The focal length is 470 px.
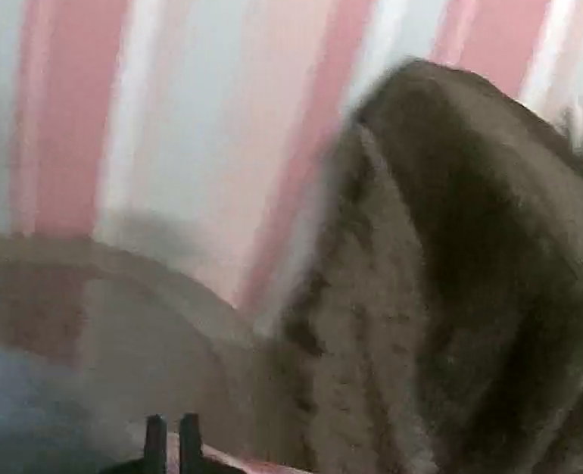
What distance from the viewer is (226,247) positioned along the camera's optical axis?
29.45 inches

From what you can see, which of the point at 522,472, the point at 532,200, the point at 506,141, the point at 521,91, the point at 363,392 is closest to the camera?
the point at 522,472

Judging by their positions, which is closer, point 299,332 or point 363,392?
point 363,392

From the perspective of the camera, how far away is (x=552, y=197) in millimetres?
337

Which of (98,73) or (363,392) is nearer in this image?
(363,392)

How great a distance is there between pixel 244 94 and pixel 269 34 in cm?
9.4

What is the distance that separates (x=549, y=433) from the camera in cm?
26.7

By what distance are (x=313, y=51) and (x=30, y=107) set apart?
420mm

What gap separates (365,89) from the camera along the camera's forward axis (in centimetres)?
63.7

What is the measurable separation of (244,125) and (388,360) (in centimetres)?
38.7

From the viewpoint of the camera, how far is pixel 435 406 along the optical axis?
320 millimetres

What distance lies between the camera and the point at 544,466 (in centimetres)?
26.4

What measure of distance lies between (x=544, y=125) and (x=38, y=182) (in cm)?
73.8

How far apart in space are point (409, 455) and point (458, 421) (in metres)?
0.055

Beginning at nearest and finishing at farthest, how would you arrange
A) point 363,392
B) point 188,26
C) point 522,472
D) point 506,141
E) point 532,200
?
1. point 522,472
2. point 532,200
3. point 506,141
4. point 363,392
5. point 188,26

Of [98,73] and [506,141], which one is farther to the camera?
[98,73]

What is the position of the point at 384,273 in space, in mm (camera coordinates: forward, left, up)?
(493, -101, -37)

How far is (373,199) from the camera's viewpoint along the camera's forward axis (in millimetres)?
572

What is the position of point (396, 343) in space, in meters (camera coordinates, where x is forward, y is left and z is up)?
(0.411, -0.099, -0.093)

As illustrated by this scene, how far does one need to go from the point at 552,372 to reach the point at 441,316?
10.2 centimetres

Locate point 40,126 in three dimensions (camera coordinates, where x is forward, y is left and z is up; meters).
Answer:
(0.615, 0.367, 0.180)

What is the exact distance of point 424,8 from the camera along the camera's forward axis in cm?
58.2

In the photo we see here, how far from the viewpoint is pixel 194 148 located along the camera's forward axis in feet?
2.170
